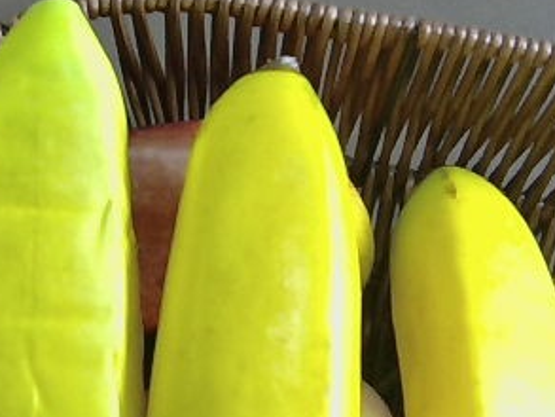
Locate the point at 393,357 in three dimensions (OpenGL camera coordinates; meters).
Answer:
(0.031, -0.040, -0.244)

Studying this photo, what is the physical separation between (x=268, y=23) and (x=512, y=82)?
0.216 feet

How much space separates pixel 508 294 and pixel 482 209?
0.03m

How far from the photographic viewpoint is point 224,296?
0.17 meters

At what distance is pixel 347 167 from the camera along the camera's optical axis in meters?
0.27

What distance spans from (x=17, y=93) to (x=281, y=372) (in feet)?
0.26

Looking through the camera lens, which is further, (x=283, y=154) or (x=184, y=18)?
(x=184, y=18)

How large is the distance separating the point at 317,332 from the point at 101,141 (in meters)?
0.06

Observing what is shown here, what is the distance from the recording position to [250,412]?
160mm

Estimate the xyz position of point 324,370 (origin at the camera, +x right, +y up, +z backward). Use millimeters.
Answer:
(9, -30, -166)

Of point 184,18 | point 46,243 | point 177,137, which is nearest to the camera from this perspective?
point 46,243

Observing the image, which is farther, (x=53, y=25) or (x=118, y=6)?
(x=118, y=6)

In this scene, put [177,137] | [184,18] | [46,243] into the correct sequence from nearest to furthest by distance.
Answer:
[46,243]
[177,137]
[184,18]

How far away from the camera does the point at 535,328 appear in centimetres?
20.5

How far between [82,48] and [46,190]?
0.118ft

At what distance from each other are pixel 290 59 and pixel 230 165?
0.04m

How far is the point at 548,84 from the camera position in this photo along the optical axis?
0.787ft

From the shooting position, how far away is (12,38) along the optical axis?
192mm

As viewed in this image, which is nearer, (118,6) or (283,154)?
(283,154)

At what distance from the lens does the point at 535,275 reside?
0.708ft

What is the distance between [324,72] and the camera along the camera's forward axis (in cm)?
24.5

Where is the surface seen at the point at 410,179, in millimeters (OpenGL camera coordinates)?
(38, 9, -265)

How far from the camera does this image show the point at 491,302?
8.12 inches
